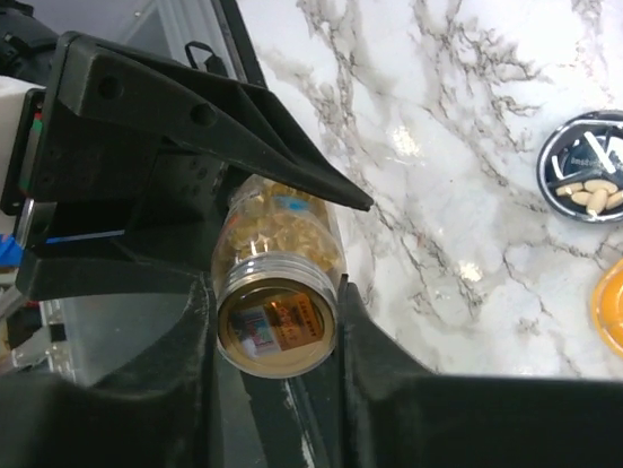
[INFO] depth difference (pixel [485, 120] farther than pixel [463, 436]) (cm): 31.0
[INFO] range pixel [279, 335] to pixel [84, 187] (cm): 9.5
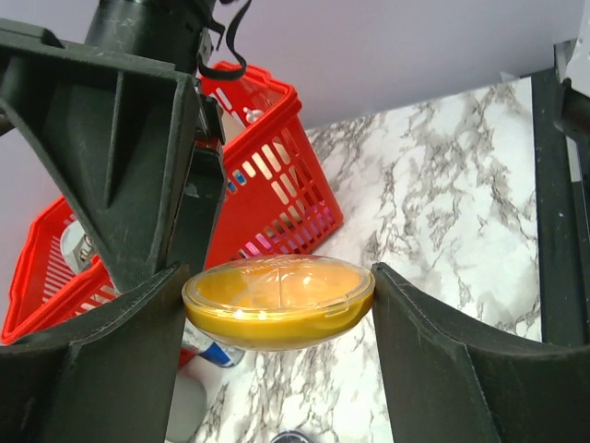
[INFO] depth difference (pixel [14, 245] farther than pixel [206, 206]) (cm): 37.6
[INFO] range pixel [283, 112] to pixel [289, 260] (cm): 28.2
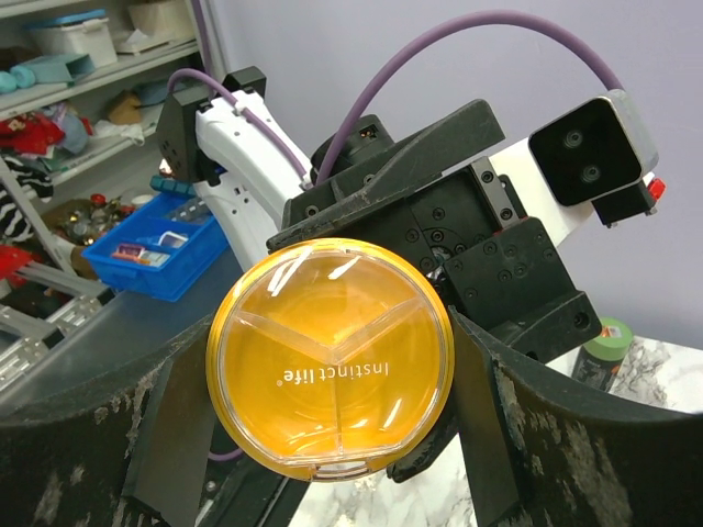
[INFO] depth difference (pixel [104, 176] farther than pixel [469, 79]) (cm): 167.7
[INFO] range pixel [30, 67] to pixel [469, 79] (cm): 200.8
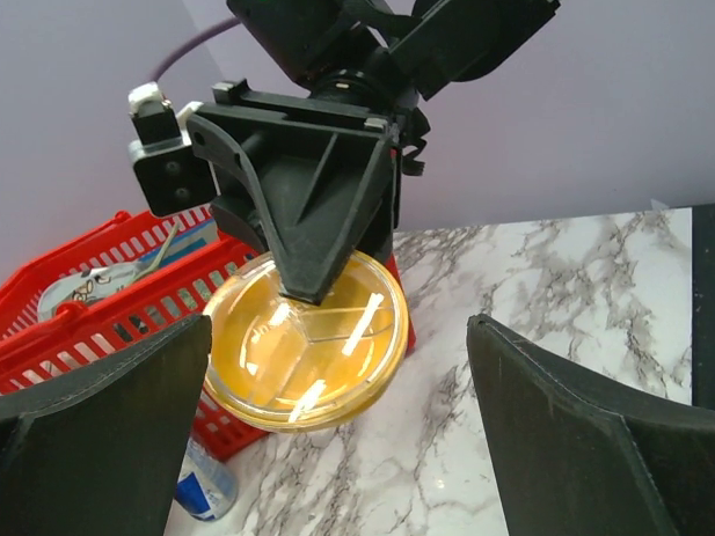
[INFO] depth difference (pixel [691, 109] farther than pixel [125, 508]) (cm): 44.6
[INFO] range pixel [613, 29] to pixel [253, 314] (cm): 57.8
